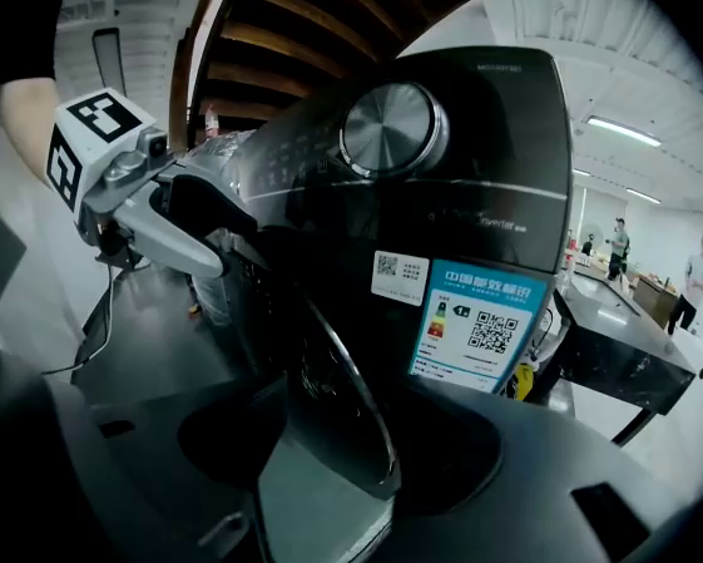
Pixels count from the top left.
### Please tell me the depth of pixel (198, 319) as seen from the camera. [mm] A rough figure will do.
1124

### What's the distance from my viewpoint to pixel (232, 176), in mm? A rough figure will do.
262

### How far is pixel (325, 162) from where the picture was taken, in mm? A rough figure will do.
141

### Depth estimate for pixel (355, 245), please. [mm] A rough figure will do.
148

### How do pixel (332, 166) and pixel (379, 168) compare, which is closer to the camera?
pixel (379, 168)

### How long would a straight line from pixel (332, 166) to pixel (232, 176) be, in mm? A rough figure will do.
241

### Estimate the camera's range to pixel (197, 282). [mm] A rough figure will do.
841

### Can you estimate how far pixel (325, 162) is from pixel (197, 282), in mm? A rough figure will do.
1079

